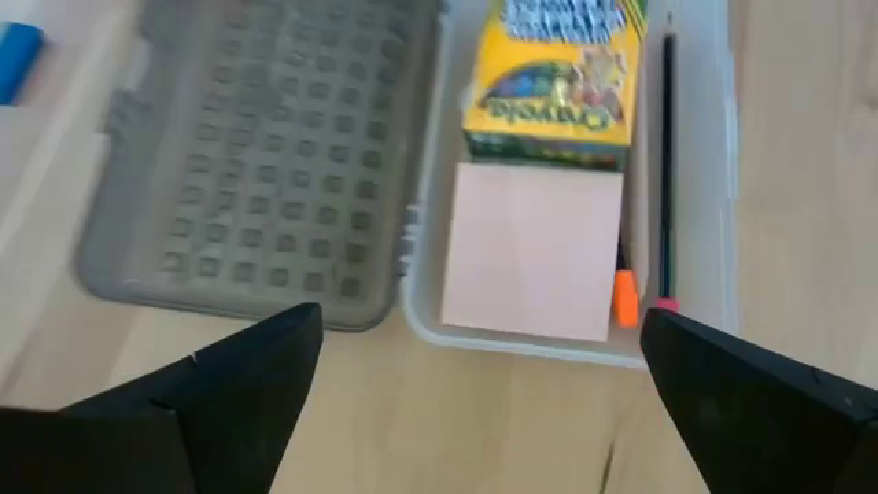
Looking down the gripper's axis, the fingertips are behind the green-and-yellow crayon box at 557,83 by 97 millimeters.
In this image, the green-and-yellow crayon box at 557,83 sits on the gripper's right.
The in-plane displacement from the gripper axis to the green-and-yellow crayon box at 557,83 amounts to 36 millimeters right and 58 millimeters up.
